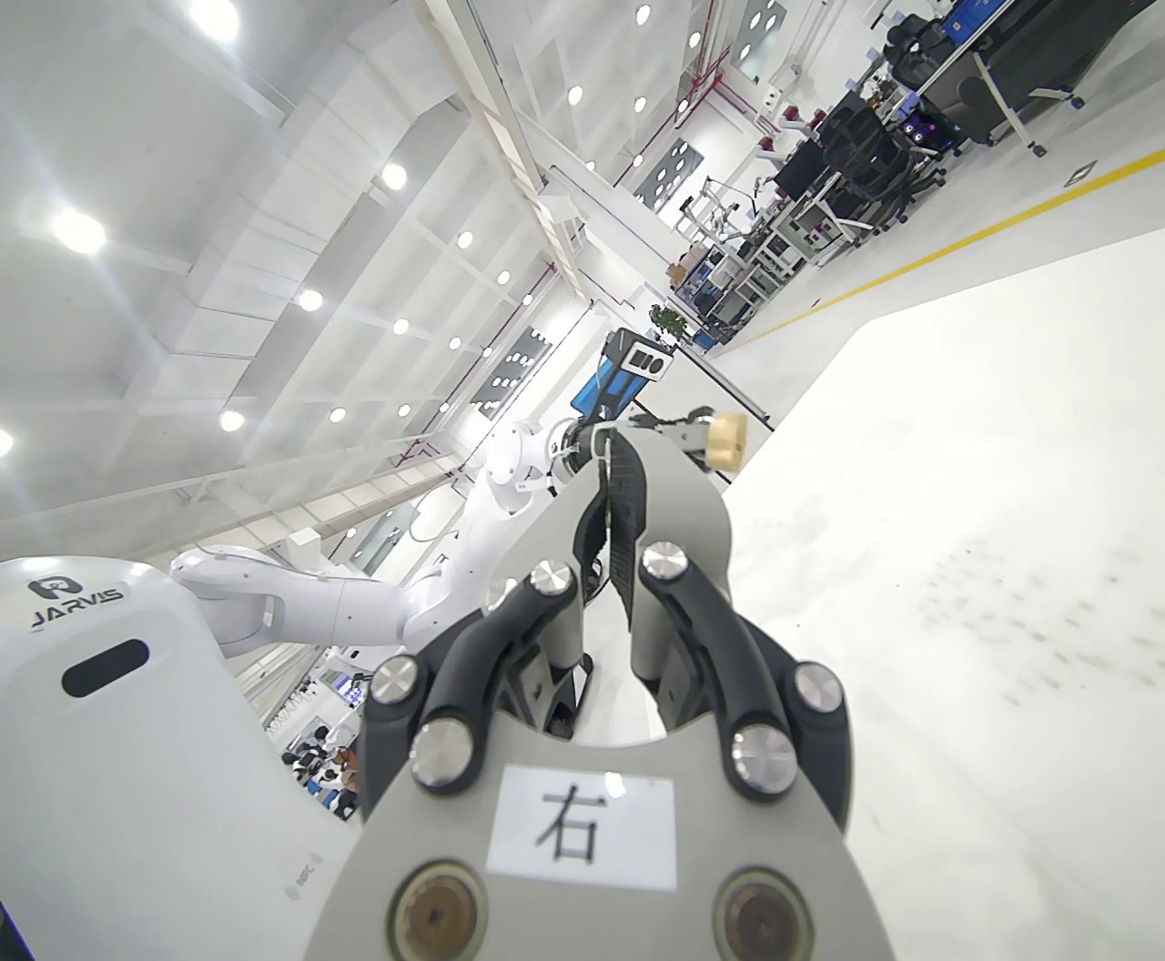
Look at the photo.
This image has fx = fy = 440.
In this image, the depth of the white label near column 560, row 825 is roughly 5.0 centimeters.
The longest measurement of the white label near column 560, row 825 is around 2.2 centimeters.
